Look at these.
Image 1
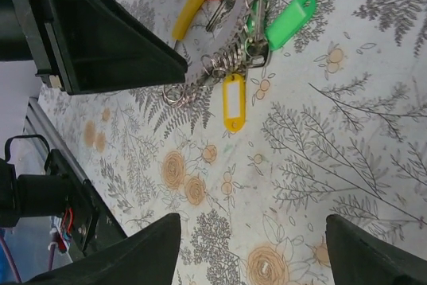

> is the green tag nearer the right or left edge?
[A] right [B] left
A
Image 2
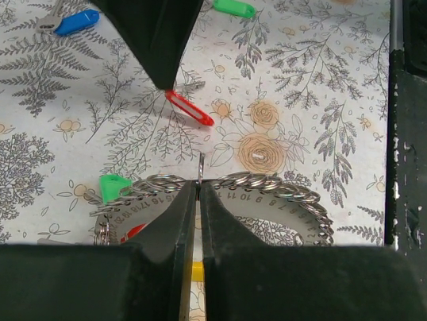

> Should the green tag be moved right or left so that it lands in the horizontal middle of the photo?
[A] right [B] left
A
